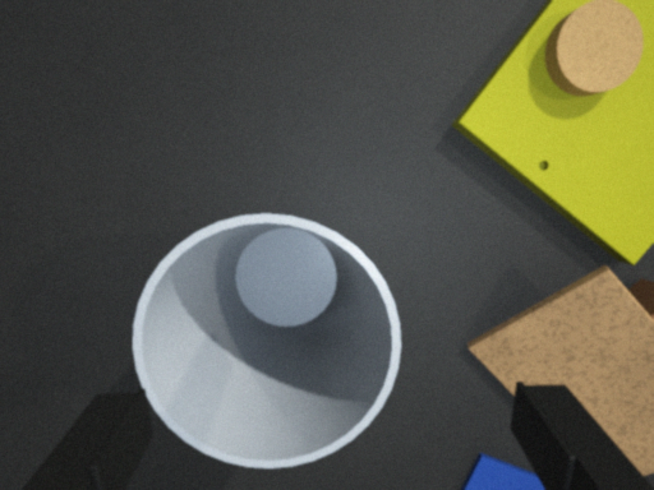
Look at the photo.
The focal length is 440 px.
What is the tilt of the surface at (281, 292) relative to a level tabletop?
Approximately 0 degrees
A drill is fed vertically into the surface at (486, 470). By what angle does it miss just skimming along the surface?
Approximately 90 degrees
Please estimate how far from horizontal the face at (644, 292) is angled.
Approximately 90 degrees
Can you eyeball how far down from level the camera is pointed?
Approximately 81 degrees
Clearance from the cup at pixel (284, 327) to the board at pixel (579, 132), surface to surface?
Approximately 4 inches
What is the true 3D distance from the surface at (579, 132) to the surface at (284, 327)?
Approximately 8 inches
